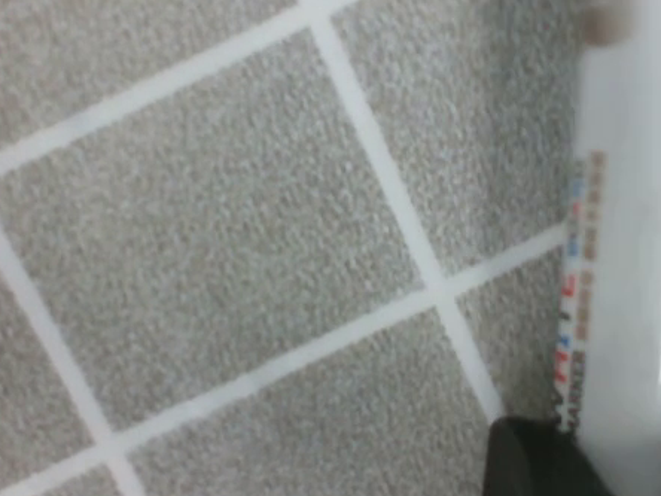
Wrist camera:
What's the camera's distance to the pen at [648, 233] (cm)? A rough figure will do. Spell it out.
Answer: Ten centimetres.
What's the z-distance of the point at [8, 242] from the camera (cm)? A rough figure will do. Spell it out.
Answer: Eleven centimetres.
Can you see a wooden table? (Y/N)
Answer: N.
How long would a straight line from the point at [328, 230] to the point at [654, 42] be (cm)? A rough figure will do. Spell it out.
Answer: Four centimetres.
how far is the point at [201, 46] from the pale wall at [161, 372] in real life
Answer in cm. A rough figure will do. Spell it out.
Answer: No pale wall in view.
